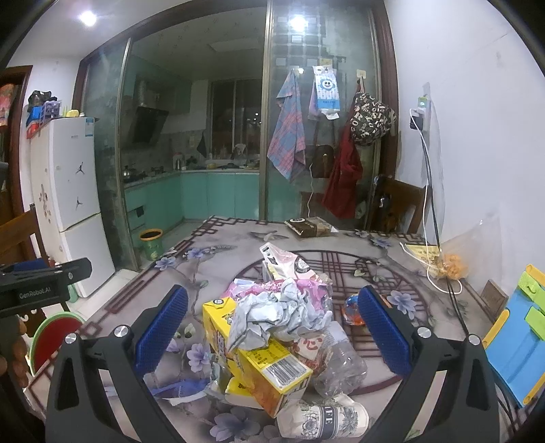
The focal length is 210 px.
Input: If I'm looking through this camera, how far away is the surface at (127, 249)? Reply in plain English.
Output: In camera coordinates, the surface at (127, 249) has a depth of 5.3 feet.
Input: camera to the surface at (189, 90) distance pls
Reply in plain English.
Output: The depth of the surface at (189, 90) is 9.0 feet.
Input: Tell me how far into the scene the surface at (387, 268) sits, measured from the camera. Reply in plain English.
Output: The surface at (387, 268) sits 1.7 feet from the camera.
Input: Give me the depth of the surface at (240, 275). Reply in plain English.
Output: The surface at (240, 275) lies at roughly 1.5 feet from the camera.
Input: As seen in the photo, which lies farther from the camera: the surface at (175, 99) or the surface at (144, 227)? Reply in plain English.
Output: Given the surface at (175, 99) and the surface at (144, 227), the farther one from the lens is the surface at (175, 99).
Input: Along the viewing direction, how far away is the surface at (135, 117)? Reply in plain English.
Output: Measured from the camera, the surface at (135, 117) is 6.2 feet away.
